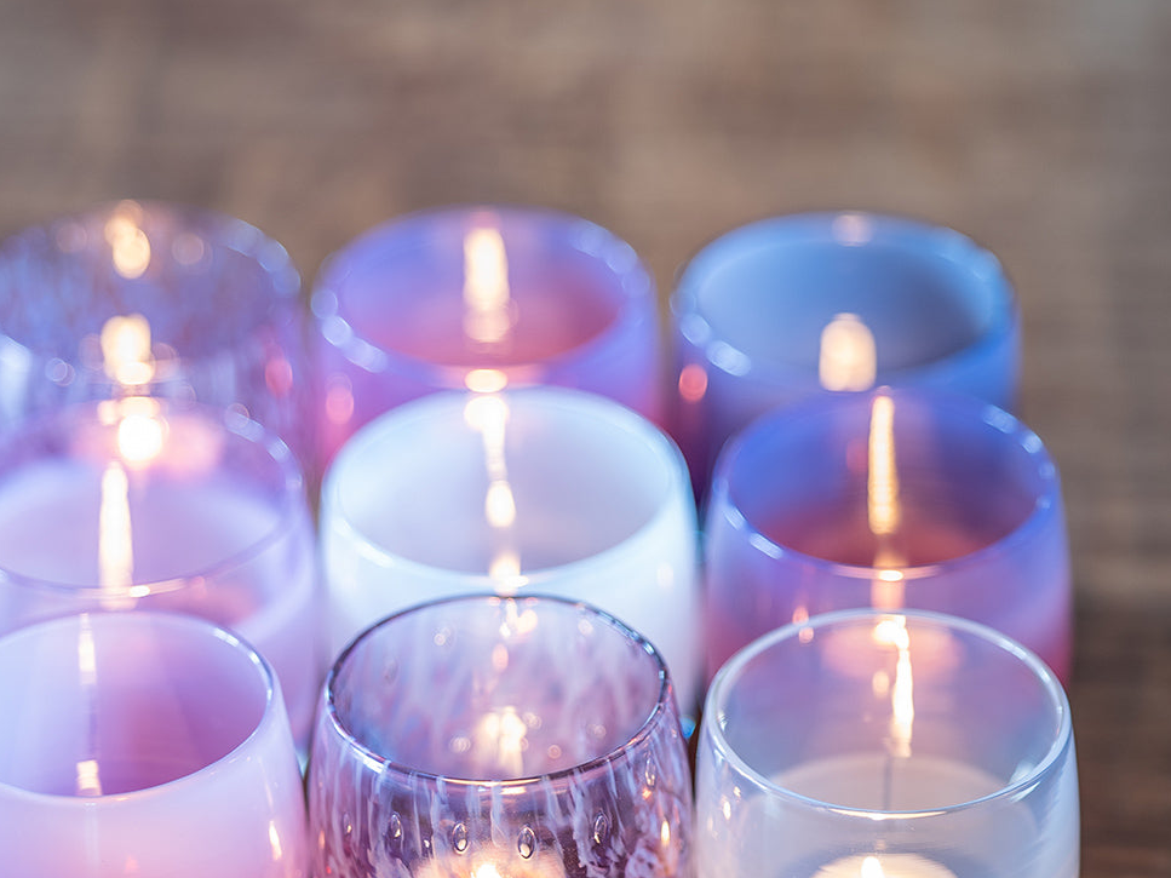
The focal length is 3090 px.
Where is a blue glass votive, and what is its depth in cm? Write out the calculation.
Location: (832, 320)
Edges: (675, 348), (1012, 291)
Span in the image = sqrt((1012 - 675)^2 + (348 - 291)^2) = 342 px
Real span: about 9.1 cm
Depth = focal length * real span / span in the image = 3090 * 9.1 / 342 = 82.2 cm
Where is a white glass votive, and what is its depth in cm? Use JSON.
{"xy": [887, 856], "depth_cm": 59.6}
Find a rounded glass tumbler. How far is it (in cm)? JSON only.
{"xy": [113, 862], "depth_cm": 59.7}
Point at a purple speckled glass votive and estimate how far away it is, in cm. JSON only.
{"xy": [504, 851], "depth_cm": 59.6}
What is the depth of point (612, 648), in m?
0.647
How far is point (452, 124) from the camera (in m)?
1.052
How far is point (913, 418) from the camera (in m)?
0.724
